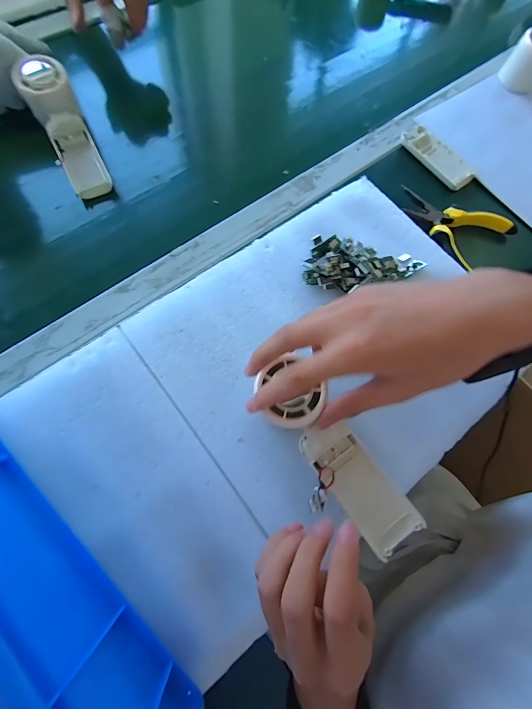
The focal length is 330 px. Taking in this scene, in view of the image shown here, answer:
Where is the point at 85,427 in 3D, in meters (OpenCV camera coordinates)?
(-0.153, 0.062, 0.280)

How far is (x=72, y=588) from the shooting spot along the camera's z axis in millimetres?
214

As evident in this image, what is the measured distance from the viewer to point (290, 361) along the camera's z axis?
0.254 m

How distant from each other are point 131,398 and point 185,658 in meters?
0.198

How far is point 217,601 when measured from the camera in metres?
0.254

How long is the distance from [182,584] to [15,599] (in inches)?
4.61

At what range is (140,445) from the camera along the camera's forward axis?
28.0 centimetres

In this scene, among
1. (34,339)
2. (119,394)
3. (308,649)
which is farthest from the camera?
(34,339)

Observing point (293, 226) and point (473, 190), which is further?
point (473, 190)

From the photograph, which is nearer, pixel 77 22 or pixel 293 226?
pixel 293 226

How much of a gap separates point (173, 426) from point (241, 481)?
75mm

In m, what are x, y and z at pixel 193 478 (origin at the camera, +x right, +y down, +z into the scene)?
(-0.060, 0.102, 0.273)

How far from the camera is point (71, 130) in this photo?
39.5 centimetres

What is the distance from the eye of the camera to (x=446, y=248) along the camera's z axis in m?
0.385

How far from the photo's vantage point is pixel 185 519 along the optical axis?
0.264 meters

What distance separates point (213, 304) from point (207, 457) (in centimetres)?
14.2

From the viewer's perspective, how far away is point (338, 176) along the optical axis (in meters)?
0.424

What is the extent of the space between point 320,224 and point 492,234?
23.9cm

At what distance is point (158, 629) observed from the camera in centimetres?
24.0

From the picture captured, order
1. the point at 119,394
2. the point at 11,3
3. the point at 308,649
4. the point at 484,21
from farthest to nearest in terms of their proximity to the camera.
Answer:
the point at 484,21 > the point at 11,3 > the point at 119,394 > the point at 308,649

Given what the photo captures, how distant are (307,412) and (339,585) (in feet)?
0.347

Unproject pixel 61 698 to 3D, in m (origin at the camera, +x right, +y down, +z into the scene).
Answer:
(-0.091, 0.153, 0.147)

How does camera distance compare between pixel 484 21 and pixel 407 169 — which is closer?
pixel 407 169
